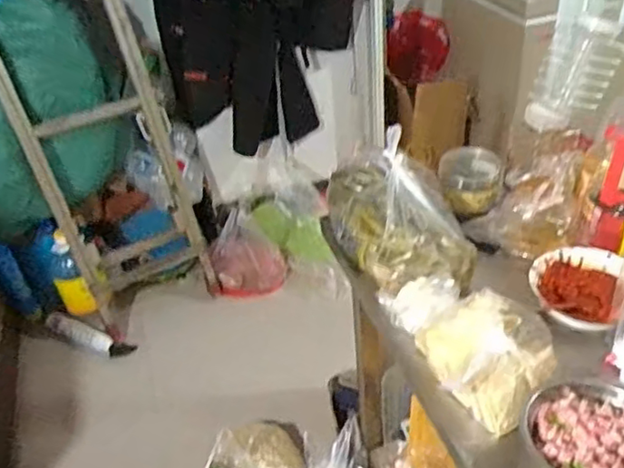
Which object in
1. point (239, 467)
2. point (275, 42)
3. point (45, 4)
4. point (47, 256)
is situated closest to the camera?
point (239, 467)

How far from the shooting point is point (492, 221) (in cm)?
99.1

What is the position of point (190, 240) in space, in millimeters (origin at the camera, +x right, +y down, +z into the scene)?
(-396, 24, 2014)

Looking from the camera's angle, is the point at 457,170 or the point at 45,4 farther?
the point at 45,4

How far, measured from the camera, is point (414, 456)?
128.3 centimetres

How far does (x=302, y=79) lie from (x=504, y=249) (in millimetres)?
1237

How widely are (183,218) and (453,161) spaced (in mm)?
1159

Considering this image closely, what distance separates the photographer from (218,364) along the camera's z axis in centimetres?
202.1

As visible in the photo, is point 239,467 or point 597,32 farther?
point 239,467

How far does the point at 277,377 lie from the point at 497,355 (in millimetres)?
1498

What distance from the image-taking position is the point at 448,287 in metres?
0.82

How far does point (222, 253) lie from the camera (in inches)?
85.75

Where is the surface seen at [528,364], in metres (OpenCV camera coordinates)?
(0.261, 0.158, 0.731)

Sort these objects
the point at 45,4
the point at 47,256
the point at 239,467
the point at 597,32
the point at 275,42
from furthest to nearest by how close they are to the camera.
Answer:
the point at 47,256
the point at 275,42
the point at 45,4
the point at 239,467
the point at 597,32

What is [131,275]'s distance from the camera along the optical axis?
2041 millimetres

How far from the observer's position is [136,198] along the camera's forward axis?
82.40 inches

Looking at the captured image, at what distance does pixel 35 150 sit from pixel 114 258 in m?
0.45

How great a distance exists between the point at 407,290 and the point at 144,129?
125.6cm

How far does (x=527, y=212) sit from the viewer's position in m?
0.95

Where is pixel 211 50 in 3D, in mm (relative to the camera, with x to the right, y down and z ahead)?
(-297, -542, 1854)

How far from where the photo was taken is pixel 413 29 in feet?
7.81

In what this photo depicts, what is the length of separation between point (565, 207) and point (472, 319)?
29.8 cm

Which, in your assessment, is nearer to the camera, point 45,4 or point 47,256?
point 45,4
